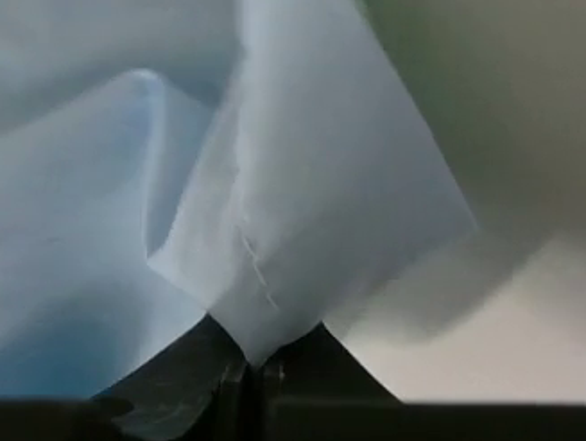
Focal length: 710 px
| which farther pixel (321, 8) or pixel (208, 88) | pixel (208, 88) |
| depth of pixel (217, 355) (centimetres) | 9.4 |
| pixel (398, 285) depth (from camera) (centimetres) | 16.1 |
| camera range to pixel (269, 60) (centimetres) | 12.4 |
| pixel (366, 52) camera distance (centimetres) | 12.3 |
